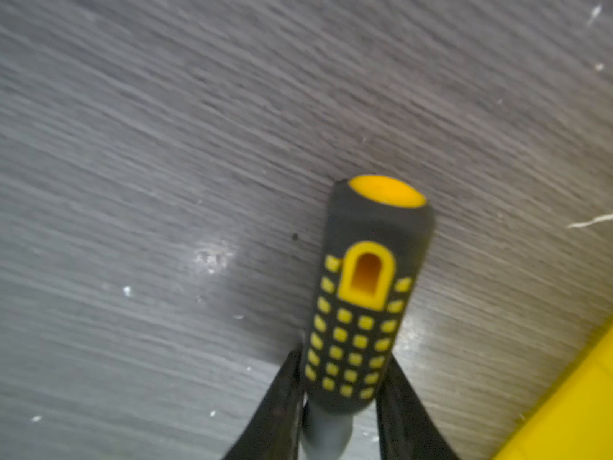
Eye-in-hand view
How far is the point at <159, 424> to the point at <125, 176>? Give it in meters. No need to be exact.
Roughly 0.09 meters
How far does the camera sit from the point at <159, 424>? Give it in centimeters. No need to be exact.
Roughly 11 centimeters
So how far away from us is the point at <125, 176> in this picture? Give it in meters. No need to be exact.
Roughly 0.08 meters
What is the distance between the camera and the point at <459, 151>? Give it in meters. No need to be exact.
Roughly 0.07 meters
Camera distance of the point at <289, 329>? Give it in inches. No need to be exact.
Roughly 4 inches
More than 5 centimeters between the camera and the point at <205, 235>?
Yes
